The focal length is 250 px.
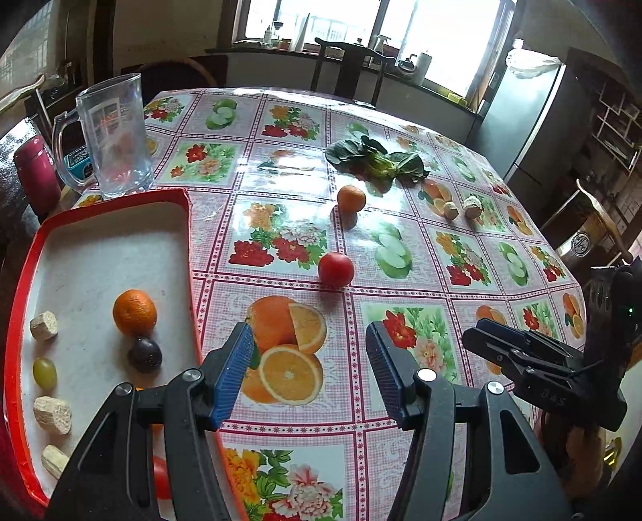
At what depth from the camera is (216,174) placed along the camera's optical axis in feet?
0.971

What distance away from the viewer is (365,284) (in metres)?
0.236

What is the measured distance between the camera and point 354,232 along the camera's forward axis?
27.7cm

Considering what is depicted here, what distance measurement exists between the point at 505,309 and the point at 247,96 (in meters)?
0.549

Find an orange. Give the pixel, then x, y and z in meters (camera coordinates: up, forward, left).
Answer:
(351, 198), at (0.074, 0.277, -0.050)

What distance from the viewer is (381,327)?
4.26 inches

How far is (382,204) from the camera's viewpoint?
322 mm

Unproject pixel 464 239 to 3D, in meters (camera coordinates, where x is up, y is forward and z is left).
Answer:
(0.036, 0.324, -0.240)

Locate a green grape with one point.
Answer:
(44, 372)

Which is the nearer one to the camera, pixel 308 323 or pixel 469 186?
pixel 308 323

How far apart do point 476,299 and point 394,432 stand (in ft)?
0.639

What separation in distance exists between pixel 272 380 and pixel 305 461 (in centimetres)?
6.6

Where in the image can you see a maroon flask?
(36,177)

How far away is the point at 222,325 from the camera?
0.599 ft

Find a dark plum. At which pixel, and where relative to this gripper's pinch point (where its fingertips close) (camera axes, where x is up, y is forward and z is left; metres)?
[144, 354], offset (-0.027, 0.003, 0.112)

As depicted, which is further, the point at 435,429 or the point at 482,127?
the point at 482,127

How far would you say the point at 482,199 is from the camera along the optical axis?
398 millimetres

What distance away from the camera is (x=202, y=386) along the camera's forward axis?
0.071m

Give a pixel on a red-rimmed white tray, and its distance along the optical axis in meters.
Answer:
[182, 241], 0.217 meters

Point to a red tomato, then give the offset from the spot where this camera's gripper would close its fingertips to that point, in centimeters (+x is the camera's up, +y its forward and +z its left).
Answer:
[336, 269], offset (2.9, 8.0, -2.4)

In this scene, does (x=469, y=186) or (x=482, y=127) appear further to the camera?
(x=482, y=127)

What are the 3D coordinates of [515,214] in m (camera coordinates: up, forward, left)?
(0.112, 0.410, -0.475)

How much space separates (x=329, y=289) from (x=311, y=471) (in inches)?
6.12
